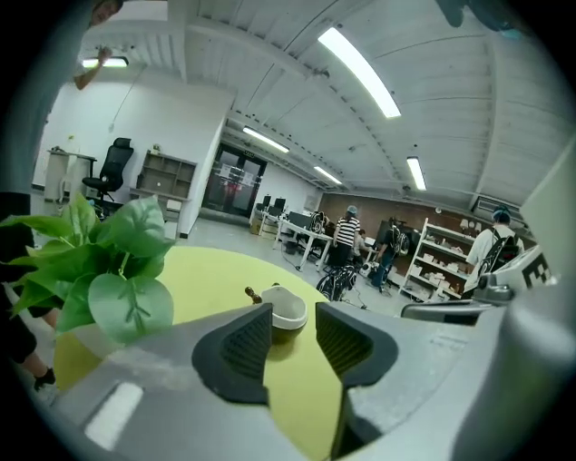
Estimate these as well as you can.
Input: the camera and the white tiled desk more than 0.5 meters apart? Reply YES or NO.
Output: I can't see the white tiled desk here.
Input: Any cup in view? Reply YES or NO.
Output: YES.
